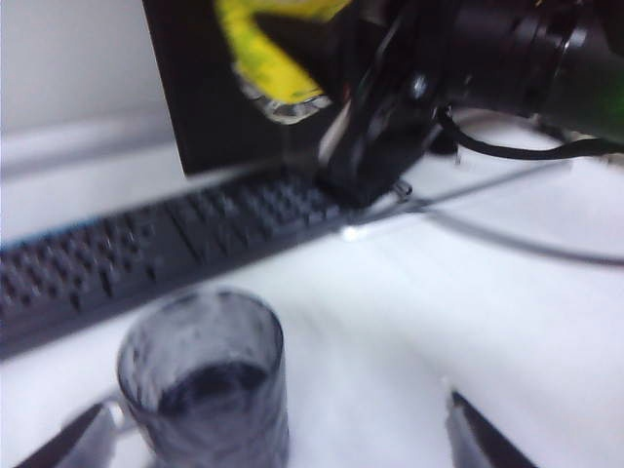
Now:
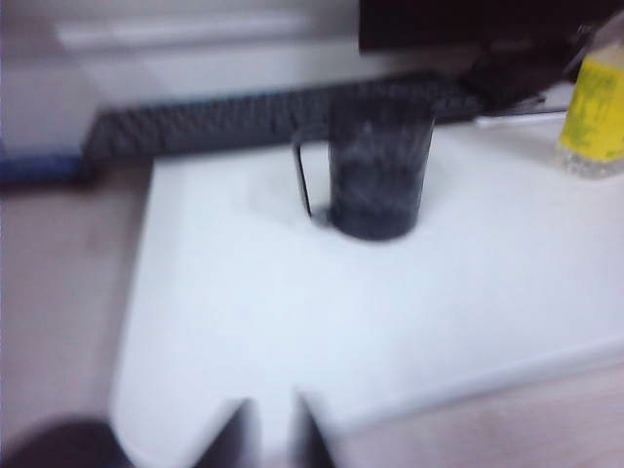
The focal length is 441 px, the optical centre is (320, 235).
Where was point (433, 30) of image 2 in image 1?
[273, 139]
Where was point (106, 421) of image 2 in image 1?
out of view
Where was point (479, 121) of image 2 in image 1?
[344, 233]
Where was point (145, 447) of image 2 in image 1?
out of view
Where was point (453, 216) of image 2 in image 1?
[333, 419]
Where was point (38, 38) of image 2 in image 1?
out of view
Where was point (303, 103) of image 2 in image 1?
[122, 243]
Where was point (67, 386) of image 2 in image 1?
out of view
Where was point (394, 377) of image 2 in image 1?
out of view
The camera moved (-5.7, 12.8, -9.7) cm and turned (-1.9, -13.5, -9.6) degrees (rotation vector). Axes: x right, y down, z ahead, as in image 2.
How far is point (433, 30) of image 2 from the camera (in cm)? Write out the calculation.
Same point in image 1: (273, 139)
Lens distortion: small
Corrected for the turn = (273, 139) rotated by (1.9, 13.5, 9.6) degrees = (395, 125)
Disparity in y = 125 − 30 = 95 px
Pixels from centre = 125 − 235 = -110 px
Depth = (focal length × move down − pixels from centre × move ahead) / disparity = (441 × 12.8 − (-110) × (-9.7)) / 95 = (5644.8 − 1067) / 95 = 4577.8 / 95 = 48.2 cm
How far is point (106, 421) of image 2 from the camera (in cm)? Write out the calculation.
Same point in image 1: out of view, so can't triangulate
Depth by eye ≈ 28.6 cm
